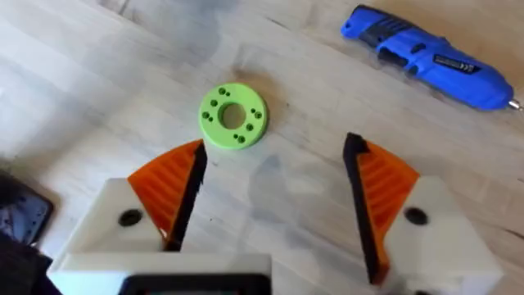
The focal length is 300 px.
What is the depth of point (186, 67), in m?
0.442
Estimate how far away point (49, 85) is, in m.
0.471
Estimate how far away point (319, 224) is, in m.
0.389
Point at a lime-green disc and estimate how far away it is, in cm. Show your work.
Pixel: (230, 93)
Edge pixels: (199, 116), (267, 116)
Apparent size = 267 - 199 = 68 px
Physical size ~ 9.3 cm
Distance = focal length * physical size / apparent size = 300 * 9.3 / 68 = 41.0 cm
